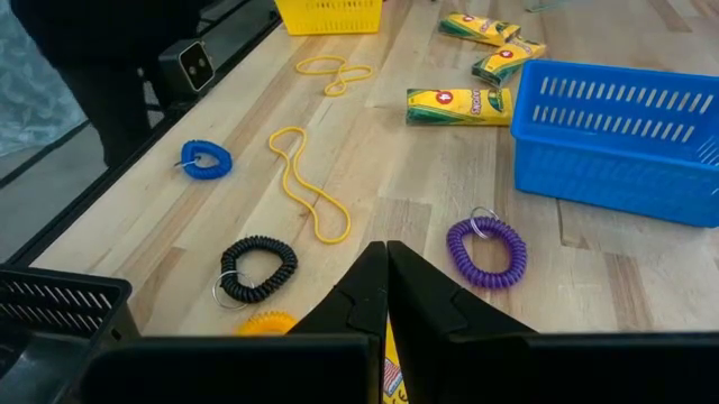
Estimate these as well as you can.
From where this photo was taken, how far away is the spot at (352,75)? That's 42.8 cm.
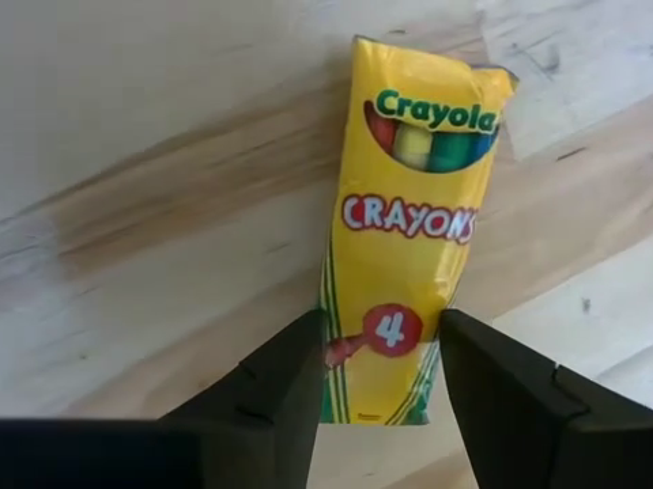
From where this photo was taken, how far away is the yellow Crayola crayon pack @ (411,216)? That's 9.2 cm.
